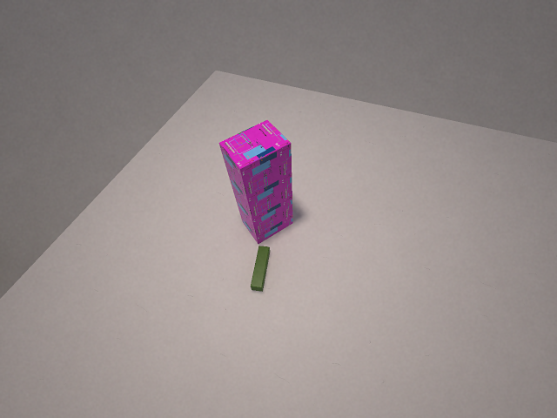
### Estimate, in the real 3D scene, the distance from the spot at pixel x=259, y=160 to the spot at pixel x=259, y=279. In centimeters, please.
19

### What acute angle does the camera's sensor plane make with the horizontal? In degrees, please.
34

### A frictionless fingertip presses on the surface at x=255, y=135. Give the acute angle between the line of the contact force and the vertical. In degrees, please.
0

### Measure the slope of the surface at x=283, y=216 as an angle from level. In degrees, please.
90

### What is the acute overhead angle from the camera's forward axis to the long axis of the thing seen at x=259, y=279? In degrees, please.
13

